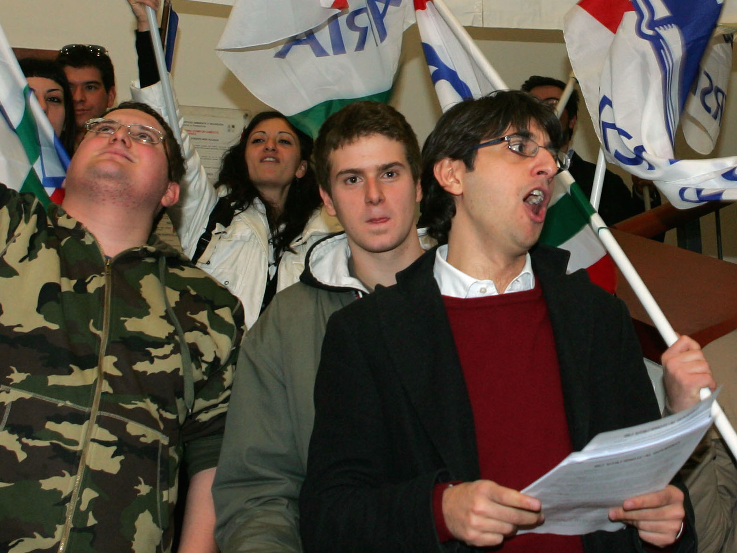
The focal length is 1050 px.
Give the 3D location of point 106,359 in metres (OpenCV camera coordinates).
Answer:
(-0.53, 0.17, 2.20)

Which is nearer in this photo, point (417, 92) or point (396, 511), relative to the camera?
point (396, 511)

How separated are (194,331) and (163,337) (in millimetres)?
84

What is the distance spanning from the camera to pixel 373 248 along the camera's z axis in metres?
2.40

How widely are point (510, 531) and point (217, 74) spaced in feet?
14.1

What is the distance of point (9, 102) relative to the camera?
9.51 ft

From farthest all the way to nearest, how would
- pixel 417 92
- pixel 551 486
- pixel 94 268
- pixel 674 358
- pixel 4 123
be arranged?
pixel 417 92 → pixel 4 123 → pixel 94 268 → pixel 674 358 → pixel 551 486

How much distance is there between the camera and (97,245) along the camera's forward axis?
236cm

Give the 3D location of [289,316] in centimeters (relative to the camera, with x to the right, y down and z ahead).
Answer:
(-17, 8, 225)

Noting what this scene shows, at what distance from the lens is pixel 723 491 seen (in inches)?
90.3

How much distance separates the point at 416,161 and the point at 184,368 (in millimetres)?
735

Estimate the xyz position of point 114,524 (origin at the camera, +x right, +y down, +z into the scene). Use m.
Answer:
(-0.48, 0.48, 2.08)

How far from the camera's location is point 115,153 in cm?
254

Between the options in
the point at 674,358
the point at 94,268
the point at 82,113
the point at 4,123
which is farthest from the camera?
the point at 82,113

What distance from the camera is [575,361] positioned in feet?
6.13

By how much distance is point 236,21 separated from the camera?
10.5 feet

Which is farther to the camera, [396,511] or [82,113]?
[82,113]

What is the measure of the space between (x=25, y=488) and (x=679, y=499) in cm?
120

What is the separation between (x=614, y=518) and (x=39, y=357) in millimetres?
1173

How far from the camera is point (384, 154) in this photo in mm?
2480

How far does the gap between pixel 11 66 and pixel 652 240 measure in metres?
2.09

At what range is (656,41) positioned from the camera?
2771 millimetres

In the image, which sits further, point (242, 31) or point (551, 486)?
point (242, 31)
